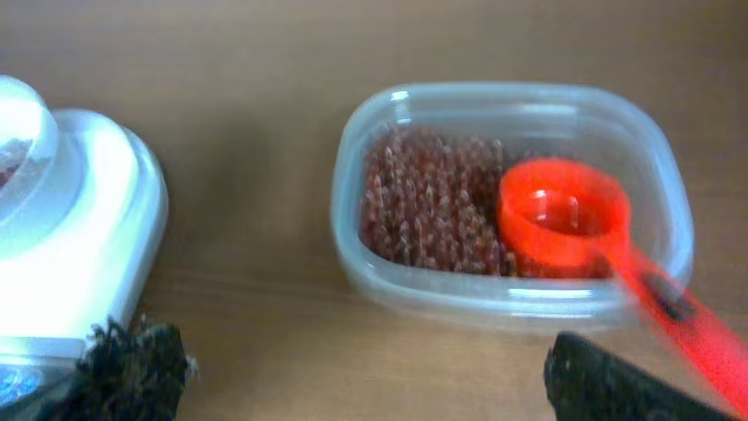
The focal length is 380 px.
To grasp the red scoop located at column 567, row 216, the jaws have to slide right.
